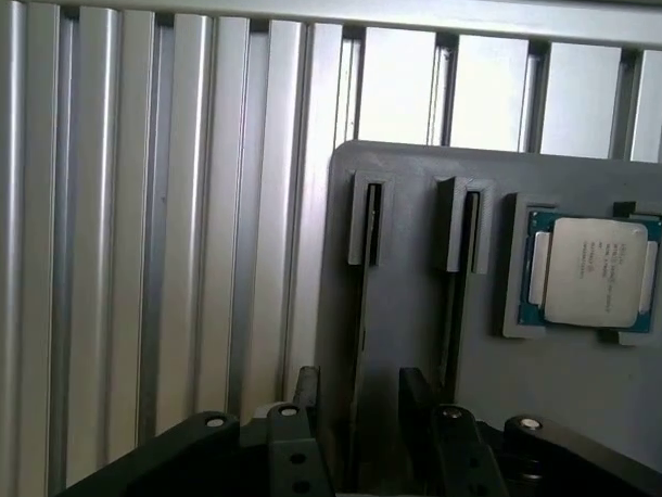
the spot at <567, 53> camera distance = 7 in.
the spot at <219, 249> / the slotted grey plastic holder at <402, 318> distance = 3 in.
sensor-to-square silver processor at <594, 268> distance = 7 in.
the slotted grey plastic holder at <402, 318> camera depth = 7 in.
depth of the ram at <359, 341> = 7 in.
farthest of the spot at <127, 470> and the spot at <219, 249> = The spot at <219, 249>.
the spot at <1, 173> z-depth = 7 in.
